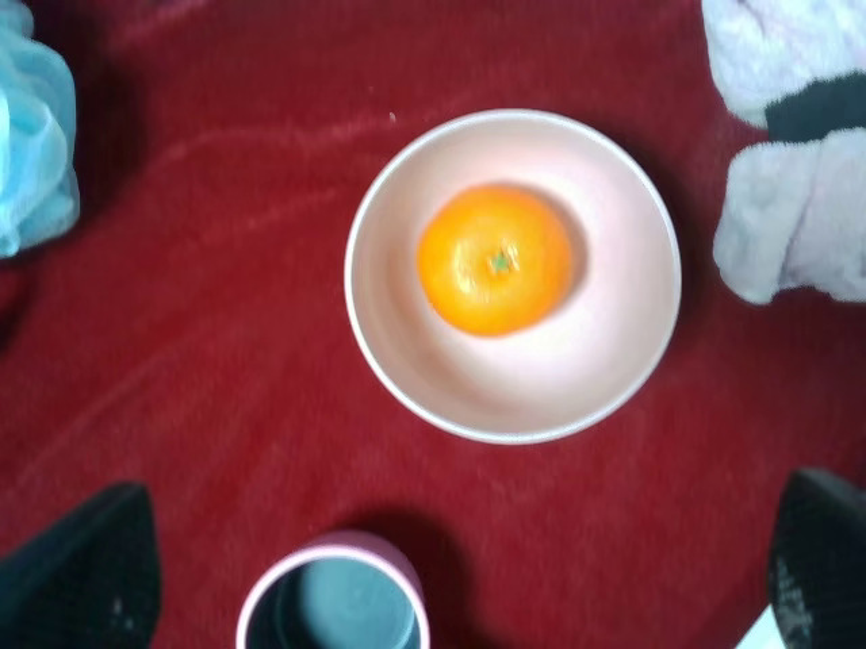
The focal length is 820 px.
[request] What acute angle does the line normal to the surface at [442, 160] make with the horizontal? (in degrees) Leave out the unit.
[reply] 24
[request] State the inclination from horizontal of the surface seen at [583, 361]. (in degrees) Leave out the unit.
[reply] 58
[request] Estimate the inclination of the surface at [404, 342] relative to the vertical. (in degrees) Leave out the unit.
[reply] 24
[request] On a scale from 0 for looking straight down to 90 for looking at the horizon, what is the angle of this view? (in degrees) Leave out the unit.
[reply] 1
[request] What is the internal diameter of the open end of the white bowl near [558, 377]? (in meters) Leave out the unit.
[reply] 0.14
